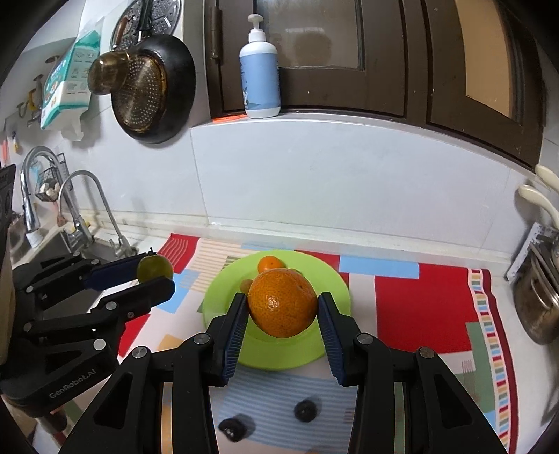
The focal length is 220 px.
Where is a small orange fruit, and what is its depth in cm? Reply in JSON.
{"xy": [282, 298], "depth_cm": 10.6}
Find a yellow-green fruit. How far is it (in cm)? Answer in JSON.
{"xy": [156, 265], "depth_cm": 12.5}
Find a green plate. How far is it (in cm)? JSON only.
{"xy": [266, 352], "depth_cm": 24.5}
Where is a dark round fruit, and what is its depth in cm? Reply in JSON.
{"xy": [305, 412], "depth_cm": 17.2}
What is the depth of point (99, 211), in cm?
52.7
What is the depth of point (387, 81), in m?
0.251
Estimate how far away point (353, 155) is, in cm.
28.8
